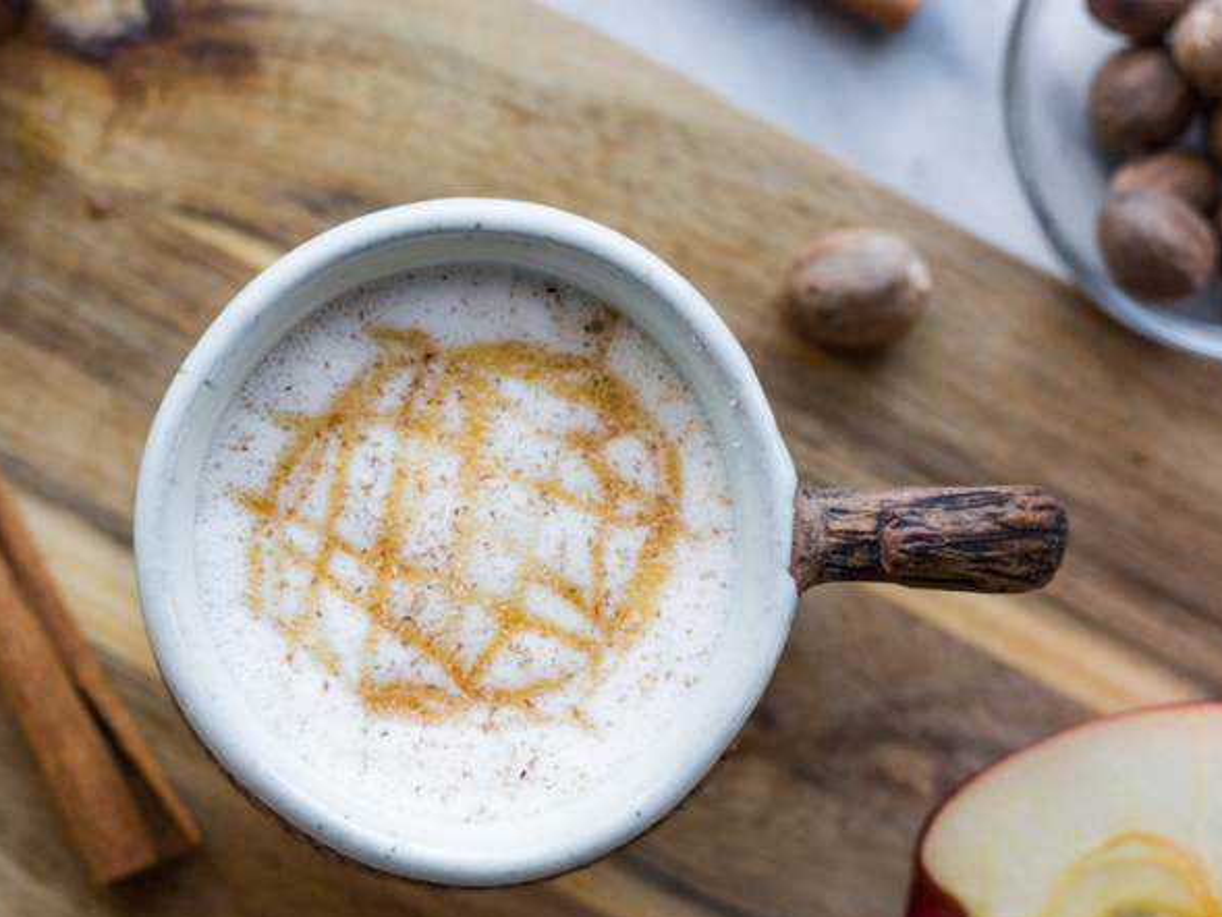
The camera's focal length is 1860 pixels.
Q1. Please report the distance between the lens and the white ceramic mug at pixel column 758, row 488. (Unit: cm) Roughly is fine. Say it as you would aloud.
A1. twenty-five centimetres

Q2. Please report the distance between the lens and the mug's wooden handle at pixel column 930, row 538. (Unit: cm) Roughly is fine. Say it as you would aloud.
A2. twenty-five centimetres

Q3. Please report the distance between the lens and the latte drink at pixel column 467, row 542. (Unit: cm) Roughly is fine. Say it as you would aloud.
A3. twenty-six centimetres

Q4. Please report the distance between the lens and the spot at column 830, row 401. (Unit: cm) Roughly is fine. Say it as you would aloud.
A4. thirty-one centimetres

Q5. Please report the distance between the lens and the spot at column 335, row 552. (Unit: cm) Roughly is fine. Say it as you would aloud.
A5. twenty-six centimetres

